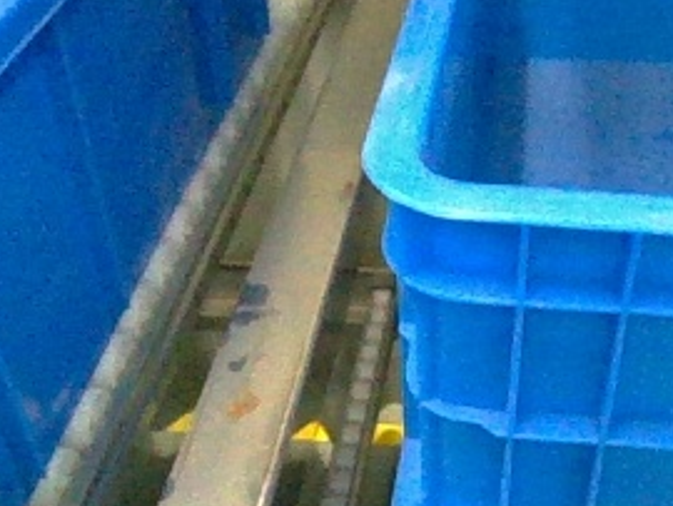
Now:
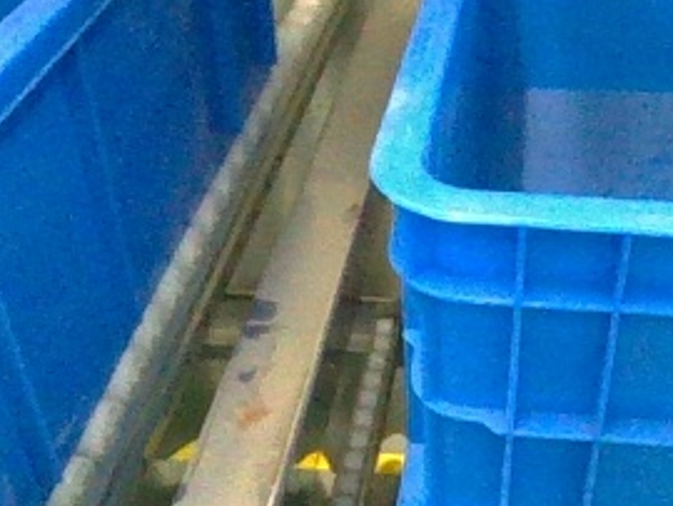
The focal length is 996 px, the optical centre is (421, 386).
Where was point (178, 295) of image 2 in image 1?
[167, 276]
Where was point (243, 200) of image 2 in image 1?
[235, 175]
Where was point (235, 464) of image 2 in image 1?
[225, 459]
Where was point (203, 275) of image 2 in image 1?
[193, 254]
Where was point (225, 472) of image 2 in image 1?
[214, 467]
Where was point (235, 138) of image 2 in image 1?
[226, 111]
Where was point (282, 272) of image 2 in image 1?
[275, 254]
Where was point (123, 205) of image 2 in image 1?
[108, 186]
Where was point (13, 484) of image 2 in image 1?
out of view
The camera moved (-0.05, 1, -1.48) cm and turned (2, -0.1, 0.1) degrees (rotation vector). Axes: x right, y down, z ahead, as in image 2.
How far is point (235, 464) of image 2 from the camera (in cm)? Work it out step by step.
Same point in image 1: (225, 459)
Lens distortion: small
Corrected for the turn = (225, 459) rotated by (-2, 0.1, -0.1) degrees = (226, 494)
Disparity in y = 494 - 464 = 30 px
Pixels from centre = 494 - 386 = 108 px
Depth = (focal length × move down - pixels from centre × move ahead) / disparity = (996 × 1 - 108 × (-1.48)) / 30 = (996 - (-159.84)) / 30 = 1155.84 / 30 = 38.5 cm
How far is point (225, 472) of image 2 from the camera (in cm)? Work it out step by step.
Same point in image 1: (214, 467)
Lens distortion: small
Corrected for the turn = (214, 467) rotated by (-2, 0.1, -0.1) degrees = (215, 502)
Disparity in y = 502 - 472 = 30 px
Pixels from centre = 502 - 386 = 116 px
Depth = (focal length × move down - pixels from centre × move ahead) / disparity = (996 × 1 - 116 × (-1.48)) / 30 = (996 - (-171.68)) / 30 = 1167.68 / 30 = 38.9 cm
